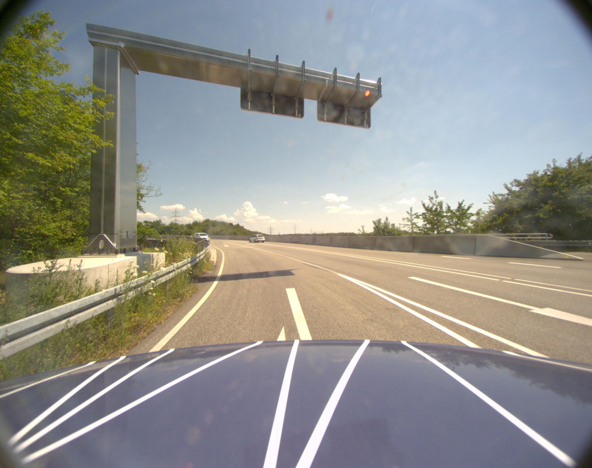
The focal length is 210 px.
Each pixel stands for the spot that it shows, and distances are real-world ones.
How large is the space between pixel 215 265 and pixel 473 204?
834 inches

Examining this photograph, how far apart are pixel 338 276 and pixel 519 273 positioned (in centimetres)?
628

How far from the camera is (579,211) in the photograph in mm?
12500

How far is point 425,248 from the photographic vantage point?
14019 millimetres

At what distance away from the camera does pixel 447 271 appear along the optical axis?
814cm

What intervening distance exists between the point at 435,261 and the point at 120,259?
1337 cm

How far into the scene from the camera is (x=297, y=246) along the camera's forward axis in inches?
1014

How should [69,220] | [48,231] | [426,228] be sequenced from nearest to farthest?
[48,231] → [69,220] → [426,228]

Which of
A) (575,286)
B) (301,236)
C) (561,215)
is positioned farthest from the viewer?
(301,236)

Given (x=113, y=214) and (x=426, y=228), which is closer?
(x=113, y=214)

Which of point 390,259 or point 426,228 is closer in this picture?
point 390,259

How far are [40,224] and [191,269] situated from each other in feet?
20.4

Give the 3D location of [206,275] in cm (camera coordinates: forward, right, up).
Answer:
(903, -395, -170)

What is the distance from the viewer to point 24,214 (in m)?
7.83

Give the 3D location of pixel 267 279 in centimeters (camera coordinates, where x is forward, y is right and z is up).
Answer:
(791, -112, -163)

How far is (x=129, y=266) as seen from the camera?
6305 millimetres

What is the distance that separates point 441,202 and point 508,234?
16.8ft

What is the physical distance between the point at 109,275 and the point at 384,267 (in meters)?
9.69

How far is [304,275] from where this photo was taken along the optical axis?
27.8ft

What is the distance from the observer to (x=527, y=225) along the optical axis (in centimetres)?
1479

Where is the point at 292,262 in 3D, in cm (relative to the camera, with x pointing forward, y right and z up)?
(1242, -25, -155)

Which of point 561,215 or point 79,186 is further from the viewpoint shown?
point 561,215

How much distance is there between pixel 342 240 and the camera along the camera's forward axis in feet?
73.0
